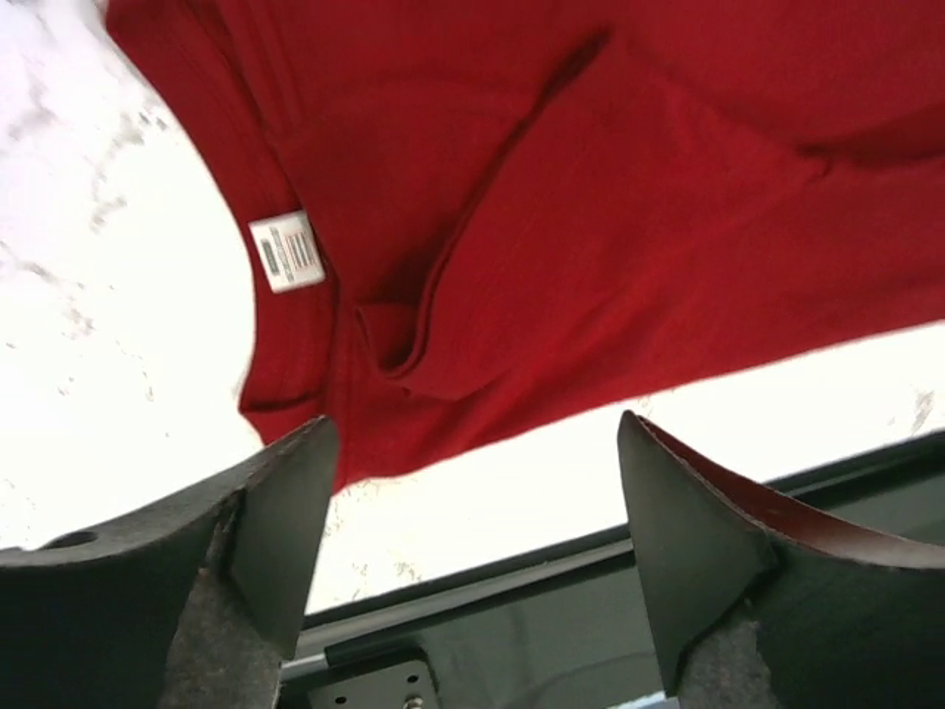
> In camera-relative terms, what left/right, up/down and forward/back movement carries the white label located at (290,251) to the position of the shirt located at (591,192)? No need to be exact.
12 cm right; 3 cm up; 1 cm forward
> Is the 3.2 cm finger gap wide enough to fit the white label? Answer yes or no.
yes
